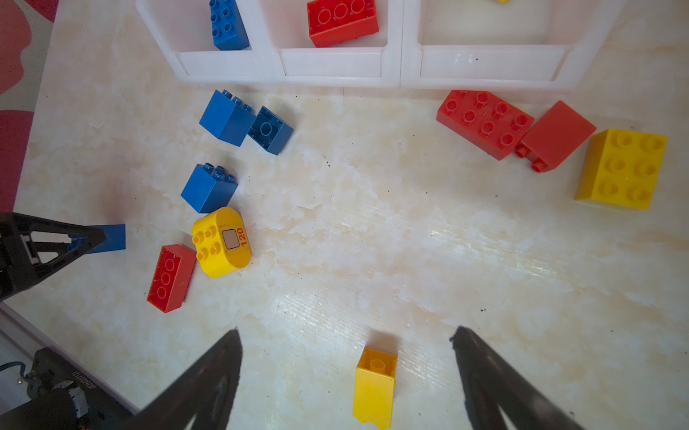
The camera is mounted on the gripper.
What's the distance from my viewpoint to the point at (102, 267) (cm)?
roughly 33.3cm

Which is nearest the camera out of the point at (552, 343) and the point at (469, 341)?
the point at (469, 341)

Could you work out the distance between the point at (427, 278) and the point at (412, 344) (cm)?
roughly 5.8cm

What's the distance between the point at (552, 343) and the point at (338, 230) (cm)?
roughly 19.4cm

